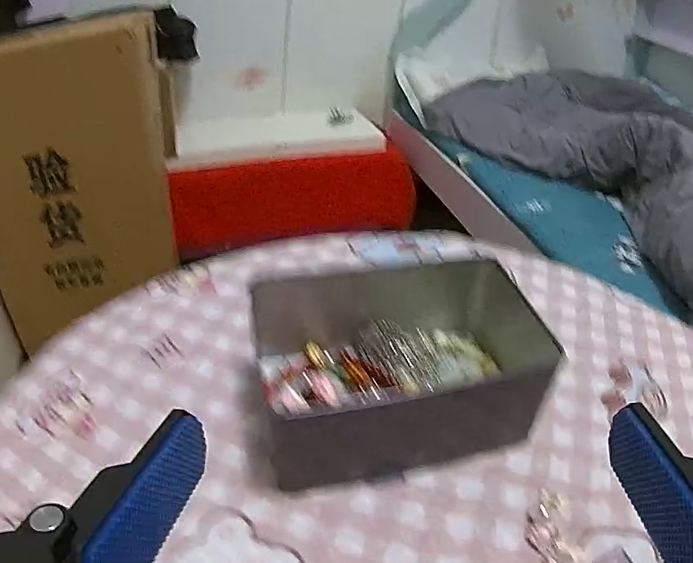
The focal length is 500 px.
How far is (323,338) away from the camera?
0.995ft

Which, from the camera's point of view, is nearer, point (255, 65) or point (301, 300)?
point (301, 300)

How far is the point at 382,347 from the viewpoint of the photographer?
1.023 feet

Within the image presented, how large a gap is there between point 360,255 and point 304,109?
55.99 inches

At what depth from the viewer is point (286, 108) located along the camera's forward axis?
1.669 meters

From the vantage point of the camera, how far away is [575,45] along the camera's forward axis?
1.773 meters

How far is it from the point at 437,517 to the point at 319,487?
0.060 m

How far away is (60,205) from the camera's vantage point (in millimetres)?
933

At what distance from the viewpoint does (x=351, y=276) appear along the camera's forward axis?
27.8 centimetres

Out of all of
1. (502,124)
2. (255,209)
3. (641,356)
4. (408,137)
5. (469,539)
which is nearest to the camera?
(469,539)

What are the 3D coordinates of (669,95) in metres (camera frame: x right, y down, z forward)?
(1.382, -0.816, 1.742)

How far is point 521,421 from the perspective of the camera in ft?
0.797

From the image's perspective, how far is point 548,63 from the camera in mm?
1799

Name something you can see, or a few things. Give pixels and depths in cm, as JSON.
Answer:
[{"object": "grey metal tin", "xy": [405, 419], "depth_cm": 21.6}, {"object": "red bench", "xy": [292, 192], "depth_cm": 146.5}, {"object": "cardboard box", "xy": [72, 184], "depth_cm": 91.7}]

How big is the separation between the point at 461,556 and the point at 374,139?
1.406 m

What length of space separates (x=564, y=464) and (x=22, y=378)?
13.33 inches

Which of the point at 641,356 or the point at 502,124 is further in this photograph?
the point at 502,124

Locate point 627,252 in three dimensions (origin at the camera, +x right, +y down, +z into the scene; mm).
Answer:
(602, -62, 961)
